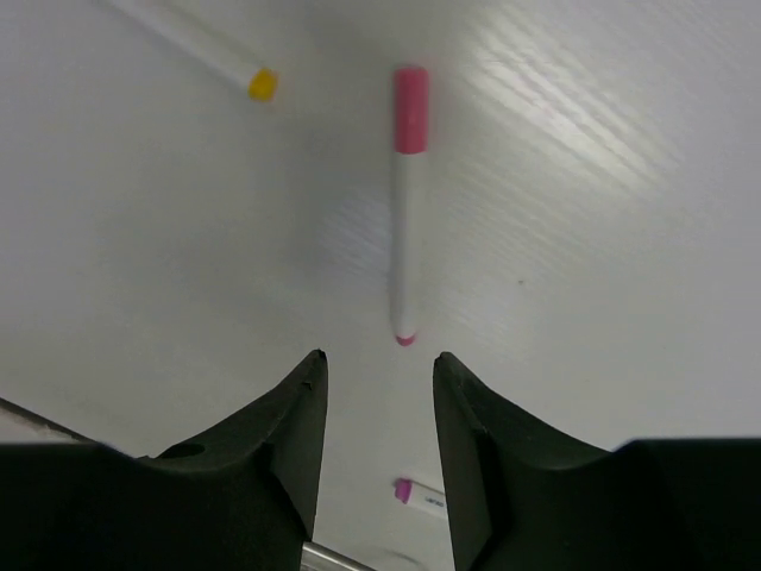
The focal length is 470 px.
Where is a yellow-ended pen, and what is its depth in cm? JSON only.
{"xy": [168, 20], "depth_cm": 17.3}
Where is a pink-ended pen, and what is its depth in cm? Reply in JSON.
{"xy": [410, 80], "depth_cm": 17.5}
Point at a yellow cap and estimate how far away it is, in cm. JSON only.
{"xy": [263, 86], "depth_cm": 17.8}
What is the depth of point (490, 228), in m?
0.204
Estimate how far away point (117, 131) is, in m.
0.196
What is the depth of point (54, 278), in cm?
23.4
